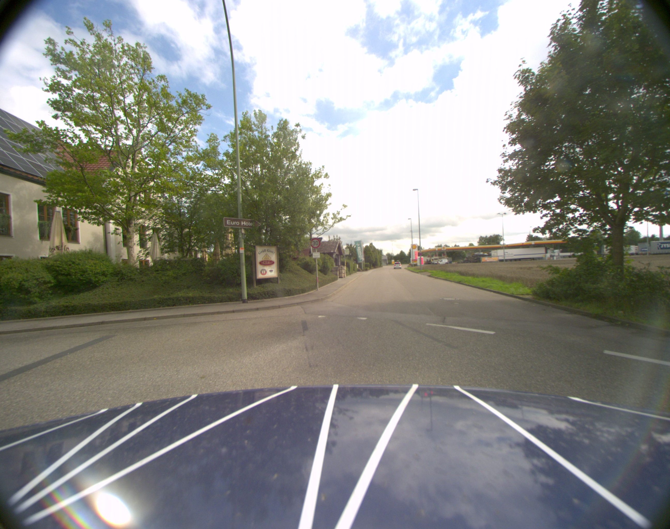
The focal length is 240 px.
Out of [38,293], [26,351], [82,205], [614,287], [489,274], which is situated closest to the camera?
[26,351]

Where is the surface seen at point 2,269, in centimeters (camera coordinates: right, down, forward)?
(-1074, 8, 758)

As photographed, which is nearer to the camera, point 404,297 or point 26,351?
point 26,351

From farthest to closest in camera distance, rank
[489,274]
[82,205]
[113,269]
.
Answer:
[489,274]
[82,205]
[113,269]

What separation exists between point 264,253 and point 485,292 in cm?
1174

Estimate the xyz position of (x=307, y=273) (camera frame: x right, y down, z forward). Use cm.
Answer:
(-179, 43, 1478)

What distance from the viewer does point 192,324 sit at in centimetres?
706

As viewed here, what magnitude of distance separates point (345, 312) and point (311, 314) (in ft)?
4.23

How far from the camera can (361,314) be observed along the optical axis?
8161 mm

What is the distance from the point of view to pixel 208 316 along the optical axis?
7.76m

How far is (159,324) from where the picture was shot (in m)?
7.11

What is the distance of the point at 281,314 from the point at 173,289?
4.38 m

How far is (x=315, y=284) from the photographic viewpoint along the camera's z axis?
531 inches

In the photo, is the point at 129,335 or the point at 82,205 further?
the point at 82,205

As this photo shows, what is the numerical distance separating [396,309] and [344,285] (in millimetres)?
9204

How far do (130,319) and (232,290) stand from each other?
322 cm

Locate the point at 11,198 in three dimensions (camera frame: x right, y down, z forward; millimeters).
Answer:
(-18286, -3875, 13231)

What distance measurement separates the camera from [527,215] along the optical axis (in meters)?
9.87

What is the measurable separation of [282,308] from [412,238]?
177 ft

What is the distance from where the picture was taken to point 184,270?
31.5 feet

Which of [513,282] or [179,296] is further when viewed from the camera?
[513,282]

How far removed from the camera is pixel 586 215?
8003 mm

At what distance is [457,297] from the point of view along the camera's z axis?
1141 cm
